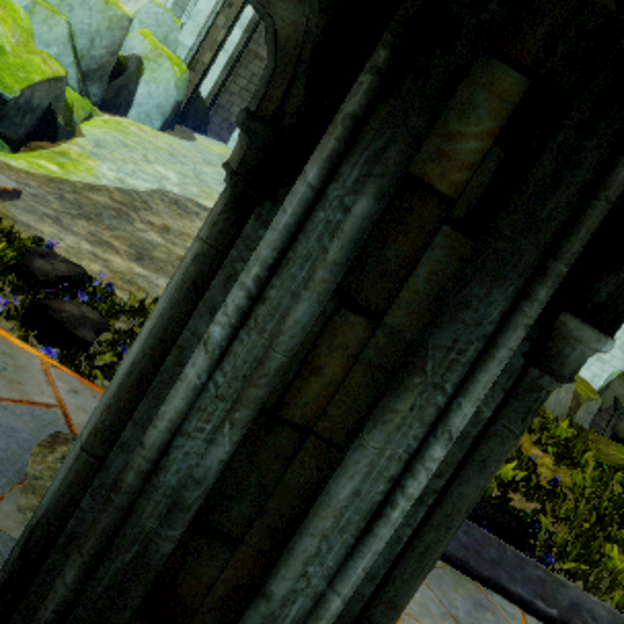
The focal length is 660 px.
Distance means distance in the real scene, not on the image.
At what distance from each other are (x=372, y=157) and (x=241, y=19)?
2383 centimetres

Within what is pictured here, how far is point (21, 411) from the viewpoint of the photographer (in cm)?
402

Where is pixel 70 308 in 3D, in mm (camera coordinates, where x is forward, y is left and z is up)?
(5405, 1853, 57)

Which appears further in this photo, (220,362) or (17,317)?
(17,317)

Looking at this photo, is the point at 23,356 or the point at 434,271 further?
the point at 23,356

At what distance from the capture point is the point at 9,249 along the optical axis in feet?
20.2

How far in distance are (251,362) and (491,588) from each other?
3.98 m

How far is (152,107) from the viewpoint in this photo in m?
18.1

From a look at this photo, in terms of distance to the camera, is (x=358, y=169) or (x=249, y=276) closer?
(x=358, y=169)

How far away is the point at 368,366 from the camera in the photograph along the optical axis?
6.31ft

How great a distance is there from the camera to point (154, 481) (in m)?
2.07

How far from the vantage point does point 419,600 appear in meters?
4.47

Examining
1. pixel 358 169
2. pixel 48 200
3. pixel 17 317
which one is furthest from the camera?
pixel 48 200

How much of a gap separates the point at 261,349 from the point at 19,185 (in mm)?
7664

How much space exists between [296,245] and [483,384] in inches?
25.9

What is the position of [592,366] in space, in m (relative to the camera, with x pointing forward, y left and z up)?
(24.67, -10.87, -2.05)

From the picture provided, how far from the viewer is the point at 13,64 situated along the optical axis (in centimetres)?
1057

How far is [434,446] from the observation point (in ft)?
6.23

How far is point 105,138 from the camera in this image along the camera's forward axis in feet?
45.8

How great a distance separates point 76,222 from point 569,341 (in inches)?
303

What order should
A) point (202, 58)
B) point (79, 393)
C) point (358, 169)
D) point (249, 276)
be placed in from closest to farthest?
1. point (358, 169)
2. point (249, 276)
3. point (79, 393)
4. point (202, 58)

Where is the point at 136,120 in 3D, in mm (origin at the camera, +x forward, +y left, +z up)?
(18189, 4739, 5338)

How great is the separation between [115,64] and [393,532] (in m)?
18.4
